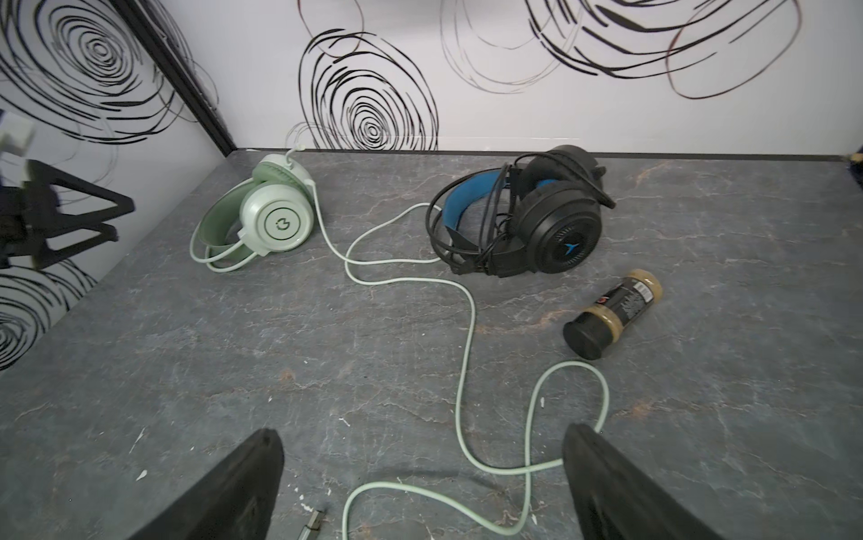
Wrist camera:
Question: Is the mint-green headphones at x=271, y=201 positioned nearer to the camera than the bottle, or farther away from it? Answer with closer or farther.
Answer: Farther.

Question: Pretend the robot grabs the bottle and brings it to the mint-green headphones at x=271, y=201. Does the gripper carry it left or right in the frame?
Answer: Left.

Question: If the robot picked up the bottle and carried it over to the black headphones at x=540, y=237, would it move up or down in the image?
Answer: Up.

Question: The gripper won't move. Which way, right or left in this image, does the black headphones at x=540, y=237 have to travel to get in line with it?
Answer: Left.

